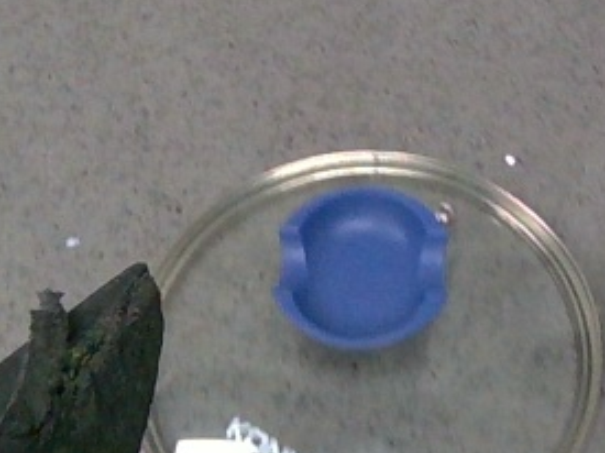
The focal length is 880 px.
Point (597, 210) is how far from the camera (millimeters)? 356 millimetres.
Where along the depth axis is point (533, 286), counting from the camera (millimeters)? 334 millimetres.
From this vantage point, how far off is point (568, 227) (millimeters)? 352 millimetres.
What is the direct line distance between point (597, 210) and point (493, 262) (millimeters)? 54 millimetres.
